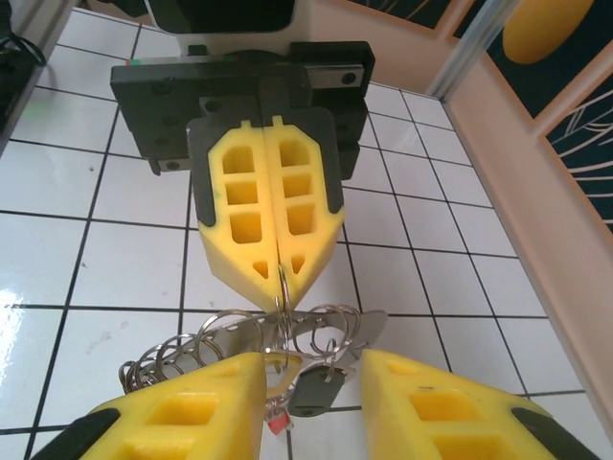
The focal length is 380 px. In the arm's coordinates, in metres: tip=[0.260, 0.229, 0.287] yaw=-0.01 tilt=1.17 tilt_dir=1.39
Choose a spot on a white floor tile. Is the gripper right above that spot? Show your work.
White floor tile: pixel (43, 179)
Going straight down, the gripper lands: below the picture
Error right in the picture ≈ -0.201 m
Error up in the picture ≈ 0.271 m
Picture right, in the arm's axes = (cos(yaw), sin(yaw)) = (cos(-0.01), sin(-0.01)) = (1.000, -0.010)
Picture up, in the arm's axes = (-sin(yaw), cos(yaw)) = (0.010, 1.000)
Move = error right × picture right + error up × picture up = -0.201 × (1.000, -0.010) + 0.271 × (0.010, 1.000) = (-0.198, 0.273) m
Goal = tip + move = (0.260, 0.229) + (-0.198, 0.273) = (0.062, 0.502) m
Distance to move = √((-0.198)² + 0.273²) = 0.337 m
Lined up (within 0.02 m)? 0.337 ≥ 0.02, so no
